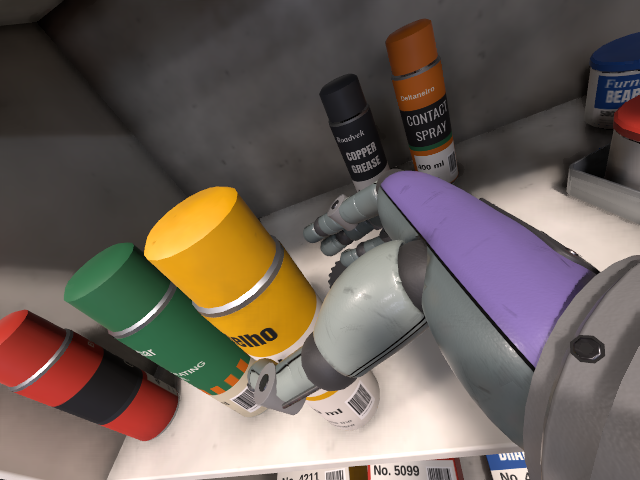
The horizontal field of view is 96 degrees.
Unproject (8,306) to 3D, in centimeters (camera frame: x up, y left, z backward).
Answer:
(-7.1, 33.2, -30.9)

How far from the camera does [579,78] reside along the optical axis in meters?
0.467

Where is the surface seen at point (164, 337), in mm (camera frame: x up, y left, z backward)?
(-75, 120, -224)

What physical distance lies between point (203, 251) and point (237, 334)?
0.193 ft

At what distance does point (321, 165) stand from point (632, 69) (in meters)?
0.438

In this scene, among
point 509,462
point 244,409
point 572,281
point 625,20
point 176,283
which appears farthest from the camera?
point 509,462

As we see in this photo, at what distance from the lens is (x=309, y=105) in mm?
502

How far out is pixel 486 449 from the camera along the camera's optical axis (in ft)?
0.733

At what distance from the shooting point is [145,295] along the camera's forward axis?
0.212 metres

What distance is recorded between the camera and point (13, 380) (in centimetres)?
25.5

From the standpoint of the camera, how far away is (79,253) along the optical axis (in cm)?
39.1

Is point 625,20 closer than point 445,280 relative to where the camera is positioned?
No

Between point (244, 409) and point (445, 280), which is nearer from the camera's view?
point (445, 280)

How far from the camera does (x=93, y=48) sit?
454 mm

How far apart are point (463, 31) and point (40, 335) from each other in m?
0.636

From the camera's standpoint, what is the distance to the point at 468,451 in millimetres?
227

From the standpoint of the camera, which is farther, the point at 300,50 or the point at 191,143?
the point at 191,143

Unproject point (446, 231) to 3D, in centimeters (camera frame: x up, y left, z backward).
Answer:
(0.2, -3.3, -7.7)

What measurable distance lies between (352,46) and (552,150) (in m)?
0.333

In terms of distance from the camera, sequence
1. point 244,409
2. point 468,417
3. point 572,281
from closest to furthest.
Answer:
1. point 572,281
2. point 468,417
3. point 244,409

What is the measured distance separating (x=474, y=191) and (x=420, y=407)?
12.21 inches

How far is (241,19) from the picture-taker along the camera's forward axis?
0.427 metres

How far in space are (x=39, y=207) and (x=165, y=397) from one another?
0.935ft
